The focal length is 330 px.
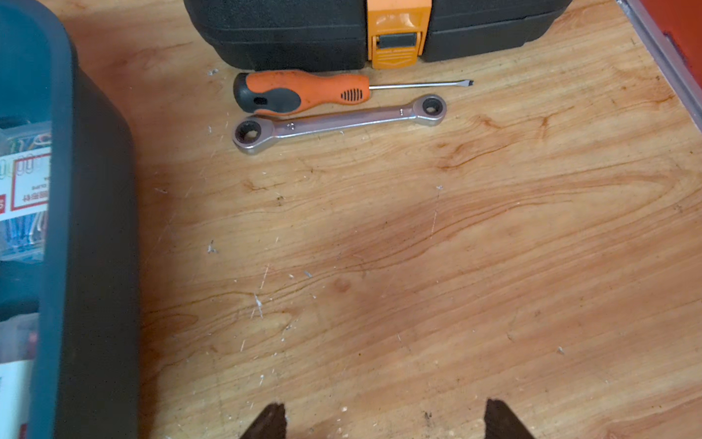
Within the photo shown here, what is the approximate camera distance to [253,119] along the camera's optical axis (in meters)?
0.223

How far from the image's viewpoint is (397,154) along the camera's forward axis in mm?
218

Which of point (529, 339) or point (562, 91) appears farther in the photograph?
point (562, 91)

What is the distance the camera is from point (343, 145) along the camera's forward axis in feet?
0.730

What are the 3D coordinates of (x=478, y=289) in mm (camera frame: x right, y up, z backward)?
(75, -38, -185)

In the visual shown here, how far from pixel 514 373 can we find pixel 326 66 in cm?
20.9

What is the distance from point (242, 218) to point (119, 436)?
112 millimetres

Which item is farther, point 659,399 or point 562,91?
point 562,91

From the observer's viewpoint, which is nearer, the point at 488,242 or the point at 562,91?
the point at 488,242

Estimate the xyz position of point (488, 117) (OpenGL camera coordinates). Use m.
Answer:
(0.096, 0.066, -0.222)

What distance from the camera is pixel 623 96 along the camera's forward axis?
0.720 ft

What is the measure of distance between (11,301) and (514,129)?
1.025ft

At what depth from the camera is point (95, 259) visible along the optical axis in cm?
15.1

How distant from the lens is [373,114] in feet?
0.733

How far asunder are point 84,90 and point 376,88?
0.156m

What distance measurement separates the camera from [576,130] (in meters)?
0.213

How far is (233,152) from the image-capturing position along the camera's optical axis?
227 mm
